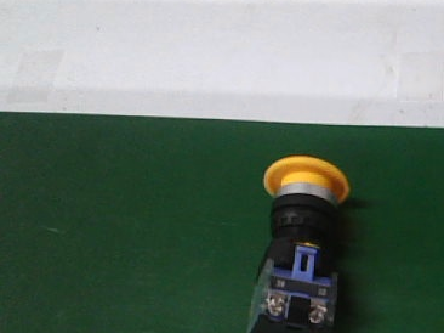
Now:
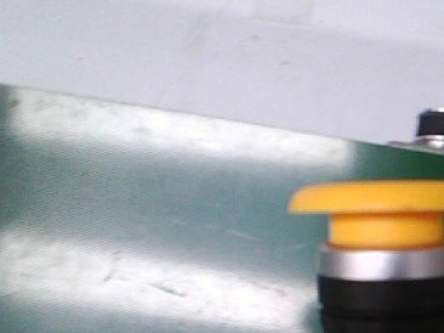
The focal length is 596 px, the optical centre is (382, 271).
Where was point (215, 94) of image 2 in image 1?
hidden
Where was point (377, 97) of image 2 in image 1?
out of view
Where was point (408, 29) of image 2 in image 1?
out of view
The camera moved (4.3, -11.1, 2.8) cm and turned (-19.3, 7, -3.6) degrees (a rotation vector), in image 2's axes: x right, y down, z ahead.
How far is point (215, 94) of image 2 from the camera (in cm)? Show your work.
Match in image 1: hidden, so can't triangulate
Depth by eye ≈ 30.3 cm
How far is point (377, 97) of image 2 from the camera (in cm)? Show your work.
Match in image 1: out of view, so can't triangulate
Depth by eye ≈ 30.7 cm
